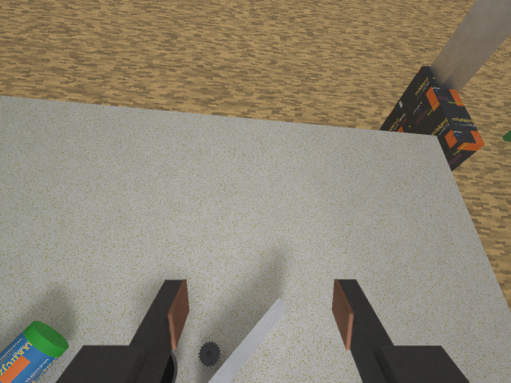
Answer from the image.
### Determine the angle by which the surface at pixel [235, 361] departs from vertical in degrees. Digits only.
90

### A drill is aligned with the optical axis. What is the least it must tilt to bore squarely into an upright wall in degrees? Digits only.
58

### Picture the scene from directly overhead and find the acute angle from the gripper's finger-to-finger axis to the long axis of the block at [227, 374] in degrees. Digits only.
48

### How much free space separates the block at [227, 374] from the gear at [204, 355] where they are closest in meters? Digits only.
0.01

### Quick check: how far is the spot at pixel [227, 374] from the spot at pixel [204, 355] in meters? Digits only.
0.09

